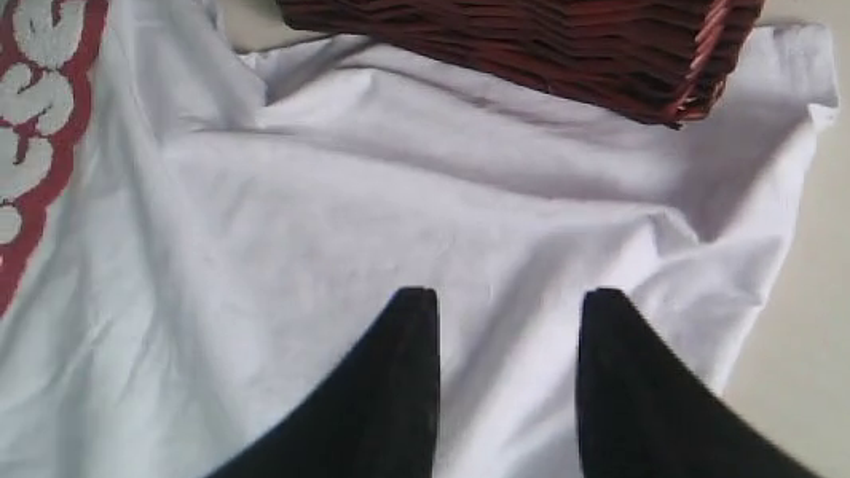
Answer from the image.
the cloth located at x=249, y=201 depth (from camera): 0.376 m
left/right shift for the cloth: 0.122 m left
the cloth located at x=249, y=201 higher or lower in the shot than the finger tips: higher
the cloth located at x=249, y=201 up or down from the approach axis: down
